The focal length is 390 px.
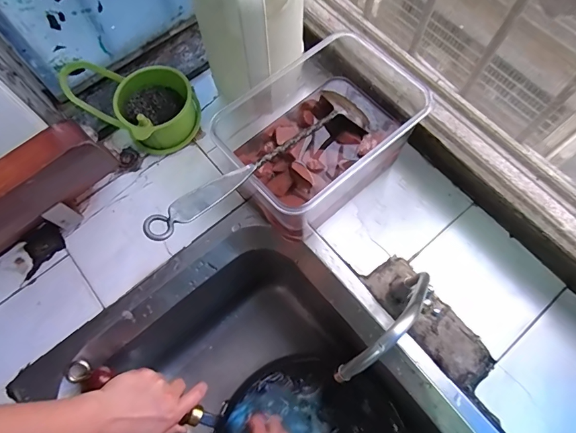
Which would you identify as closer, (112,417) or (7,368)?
(112,417)

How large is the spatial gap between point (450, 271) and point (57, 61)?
1.940 feet

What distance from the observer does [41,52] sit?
0.507 meters

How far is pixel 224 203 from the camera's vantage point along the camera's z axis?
20.91 inches

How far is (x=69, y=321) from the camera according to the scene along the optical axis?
19.02 inches

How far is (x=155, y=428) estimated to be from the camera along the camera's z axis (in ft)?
1.448

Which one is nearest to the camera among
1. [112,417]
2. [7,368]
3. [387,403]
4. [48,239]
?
[112,417]

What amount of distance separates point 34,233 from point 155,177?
0.175 m

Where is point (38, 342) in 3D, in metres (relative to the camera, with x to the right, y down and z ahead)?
(-0.303, 0.153, 0.474)

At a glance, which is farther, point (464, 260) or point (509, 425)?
point (464, 260)

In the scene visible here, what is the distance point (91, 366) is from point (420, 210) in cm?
45.5

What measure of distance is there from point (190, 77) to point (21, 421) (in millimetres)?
474

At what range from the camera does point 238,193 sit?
530 mm

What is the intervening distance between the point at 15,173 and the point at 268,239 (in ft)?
0.969

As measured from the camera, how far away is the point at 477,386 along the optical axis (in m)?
0.444

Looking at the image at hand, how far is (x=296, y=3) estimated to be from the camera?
43.8 centimetres

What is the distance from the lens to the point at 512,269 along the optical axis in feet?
1.621

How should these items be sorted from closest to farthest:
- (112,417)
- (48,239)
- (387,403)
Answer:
(112,417), (48,239), (387,403)

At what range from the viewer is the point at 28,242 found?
520 millimetres

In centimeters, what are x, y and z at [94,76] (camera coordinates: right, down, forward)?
(-28.8, -20.7, 57.9)

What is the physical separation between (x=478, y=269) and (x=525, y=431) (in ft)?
0.597

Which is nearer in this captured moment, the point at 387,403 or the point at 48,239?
the point at 48,239

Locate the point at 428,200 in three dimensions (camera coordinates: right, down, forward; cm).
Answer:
(19.0, -2.1, 52.6)
